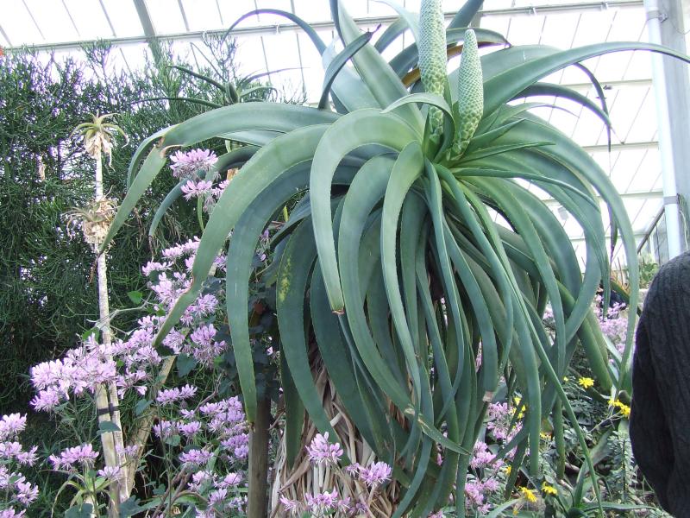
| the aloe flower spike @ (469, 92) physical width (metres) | 0.05 |
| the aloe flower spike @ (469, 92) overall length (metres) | 0.26 |
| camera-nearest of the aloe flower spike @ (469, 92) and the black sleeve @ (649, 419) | black sleeve |
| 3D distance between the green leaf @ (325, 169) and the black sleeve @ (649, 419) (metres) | 0.70 |
